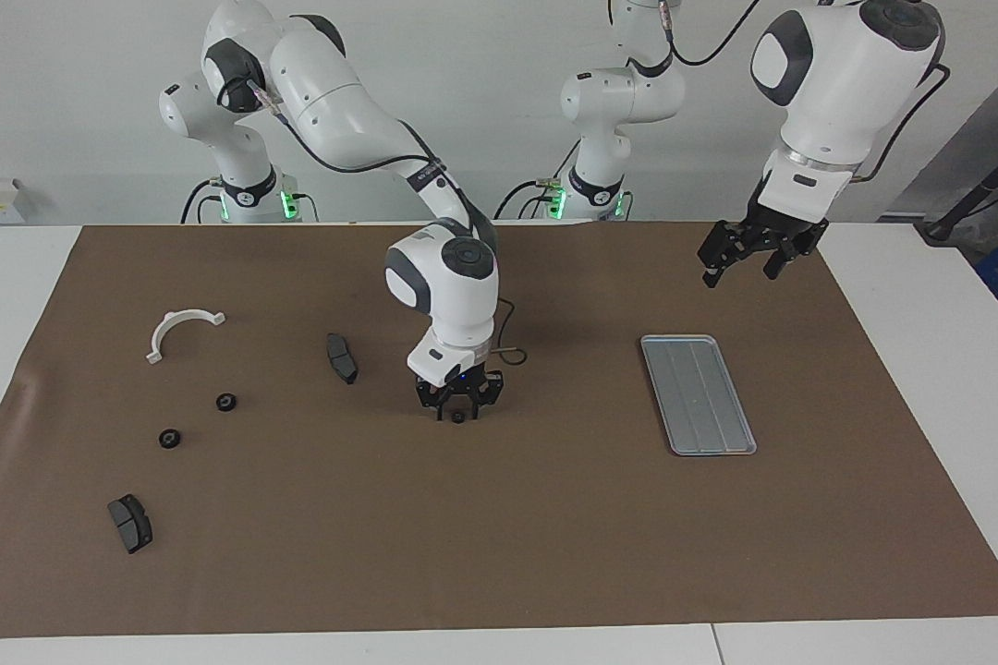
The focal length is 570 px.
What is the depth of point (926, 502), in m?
0.906
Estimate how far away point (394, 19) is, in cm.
149.6
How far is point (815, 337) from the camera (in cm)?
108.9
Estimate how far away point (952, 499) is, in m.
0.910
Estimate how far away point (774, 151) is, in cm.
62.1
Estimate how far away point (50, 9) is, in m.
1.437
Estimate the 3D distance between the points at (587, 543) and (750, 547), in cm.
24.8
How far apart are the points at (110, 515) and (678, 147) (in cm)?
186.1
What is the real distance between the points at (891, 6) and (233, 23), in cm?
81.3
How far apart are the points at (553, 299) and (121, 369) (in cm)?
82.0
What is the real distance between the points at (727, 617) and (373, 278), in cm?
82.2
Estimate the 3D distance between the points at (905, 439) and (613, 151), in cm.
74.9
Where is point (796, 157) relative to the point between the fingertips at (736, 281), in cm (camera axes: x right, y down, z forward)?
-3.2, -11.5, -17.4
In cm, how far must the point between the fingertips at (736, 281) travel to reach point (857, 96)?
28.6
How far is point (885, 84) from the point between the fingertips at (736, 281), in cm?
30.1
